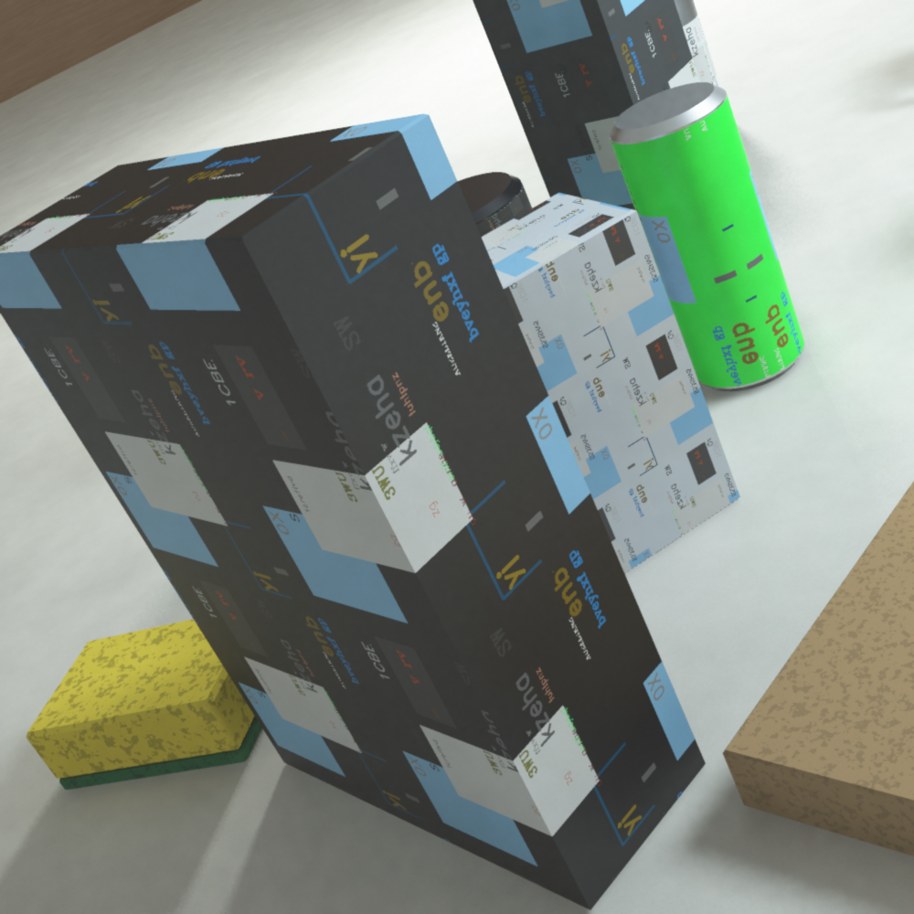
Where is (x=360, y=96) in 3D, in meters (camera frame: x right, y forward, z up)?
(-0.119, 1.578, 0.444)

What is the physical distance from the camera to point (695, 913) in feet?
1.19

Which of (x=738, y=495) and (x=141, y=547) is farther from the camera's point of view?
(x=141, y=547)

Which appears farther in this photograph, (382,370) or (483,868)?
(483,868)

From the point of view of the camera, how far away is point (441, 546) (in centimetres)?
32.5

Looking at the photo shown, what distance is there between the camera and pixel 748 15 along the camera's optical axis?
1165 mm

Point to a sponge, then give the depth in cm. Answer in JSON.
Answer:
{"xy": [143, 710], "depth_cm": 50.7}

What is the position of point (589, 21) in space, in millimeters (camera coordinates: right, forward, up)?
(66, 636, 216)

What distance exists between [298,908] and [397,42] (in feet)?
5.12

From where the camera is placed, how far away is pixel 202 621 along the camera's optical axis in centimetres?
45.9

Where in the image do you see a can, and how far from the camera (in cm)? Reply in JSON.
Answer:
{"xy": [708, 235], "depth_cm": 55.6}

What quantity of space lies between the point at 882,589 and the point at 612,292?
14.5 cm

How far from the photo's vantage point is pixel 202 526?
40.1 cm

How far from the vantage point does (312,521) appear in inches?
13.50

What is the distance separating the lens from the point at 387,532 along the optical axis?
316 millimetres

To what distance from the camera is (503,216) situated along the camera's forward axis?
622mm

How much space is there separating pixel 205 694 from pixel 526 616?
19.7 centimetres

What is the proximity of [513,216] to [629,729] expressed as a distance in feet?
1.04
